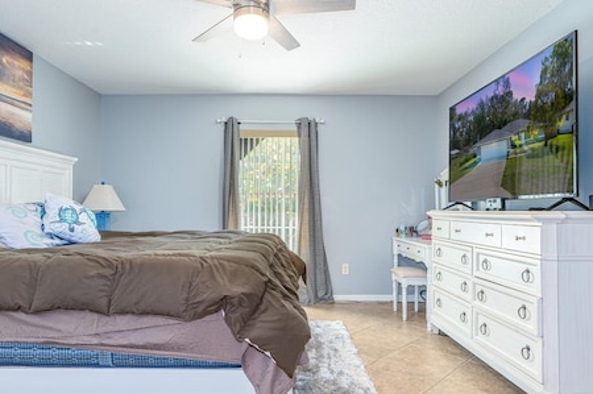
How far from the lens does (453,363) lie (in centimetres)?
257

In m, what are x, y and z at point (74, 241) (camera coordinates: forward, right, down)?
(2.42, -1.47, 0.30)

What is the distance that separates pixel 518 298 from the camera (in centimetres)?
202

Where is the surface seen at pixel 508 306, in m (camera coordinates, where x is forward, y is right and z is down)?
(2.11, 1.17, 0.61)

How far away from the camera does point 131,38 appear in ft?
9.70

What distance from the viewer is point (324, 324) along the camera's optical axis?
3336mm

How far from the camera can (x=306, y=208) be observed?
434 centimetres

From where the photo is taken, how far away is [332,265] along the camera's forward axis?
442 centimetres

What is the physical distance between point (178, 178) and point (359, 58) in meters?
2.42

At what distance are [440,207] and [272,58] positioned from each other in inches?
93.3

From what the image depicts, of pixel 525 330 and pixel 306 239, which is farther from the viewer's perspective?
pixel 306 239

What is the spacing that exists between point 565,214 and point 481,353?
1036 millimetres

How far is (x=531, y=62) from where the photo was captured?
7.61 feet

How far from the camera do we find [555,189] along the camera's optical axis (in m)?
2.08

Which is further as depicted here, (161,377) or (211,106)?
(211,106)

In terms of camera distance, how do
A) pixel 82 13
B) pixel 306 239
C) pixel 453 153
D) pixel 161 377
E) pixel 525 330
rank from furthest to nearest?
1. pixel 306 239
2. pixel 453 153
3. pixel 82 13
4. pixel 525 330
5. pixel 161 377

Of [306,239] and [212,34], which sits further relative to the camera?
[306,239]

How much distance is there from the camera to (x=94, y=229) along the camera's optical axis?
258cm

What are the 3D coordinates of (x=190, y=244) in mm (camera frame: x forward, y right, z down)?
(2219, -638, 287)

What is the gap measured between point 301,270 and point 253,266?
165cm

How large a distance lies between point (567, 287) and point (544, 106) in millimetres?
1021

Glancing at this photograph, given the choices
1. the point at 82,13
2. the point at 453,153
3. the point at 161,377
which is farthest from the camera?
the point at 453,153

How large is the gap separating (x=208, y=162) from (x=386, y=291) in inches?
102
